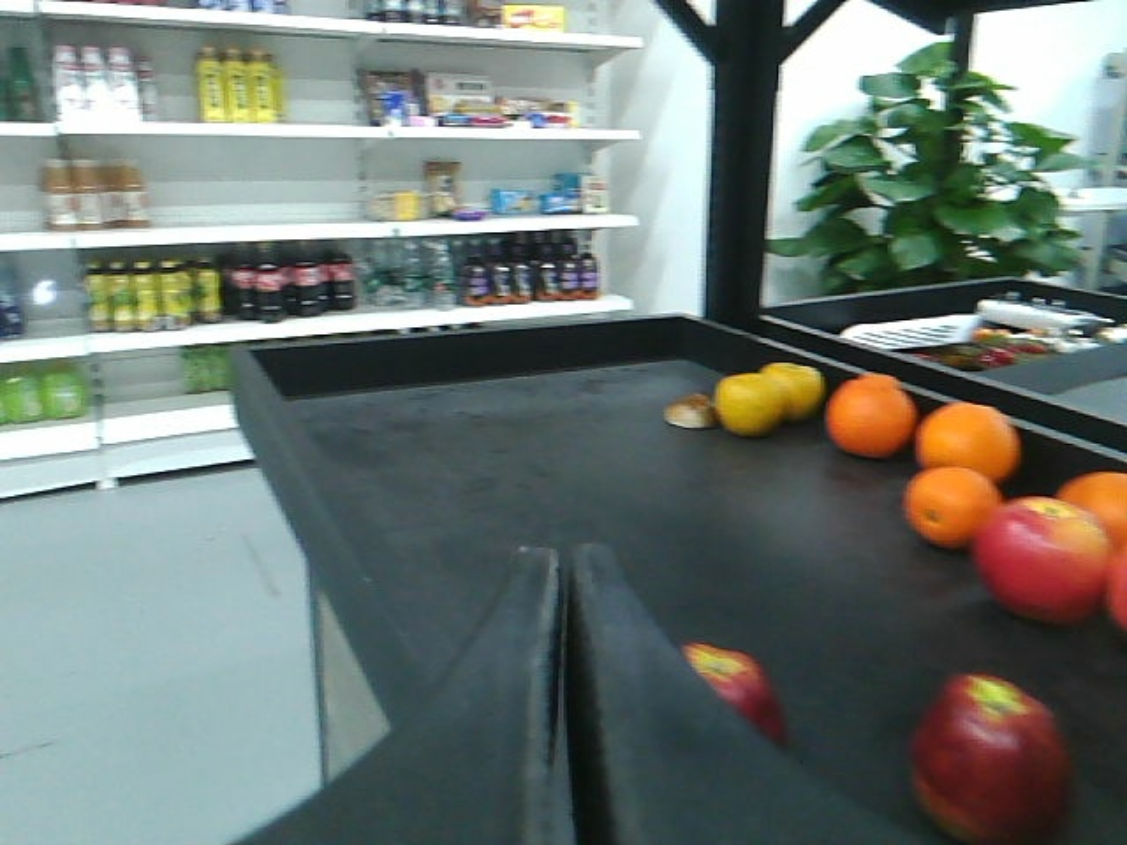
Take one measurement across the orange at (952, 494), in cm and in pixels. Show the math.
Physical size ~ 7.4 cm
Edges: (921, 536), (971, 470)
Size in the image = sqrt((971 - 921)**2 + (536 - 470)**2) = 83 px
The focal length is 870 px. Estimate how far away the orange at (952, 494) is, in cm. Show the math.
Depth = focal length * physical size / size in the image = 870 * 7.4 / 83 = 77.6 cm
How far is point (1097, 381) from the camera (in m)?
1.306
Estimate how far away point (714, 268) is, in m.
1.362
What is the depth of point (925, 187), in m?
2.542
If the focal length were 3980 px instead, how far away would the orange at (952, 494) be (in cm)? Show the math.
Depth = focal length * physical size / size in the image = 3980 * 7.4 / 83 = 354.8 cm
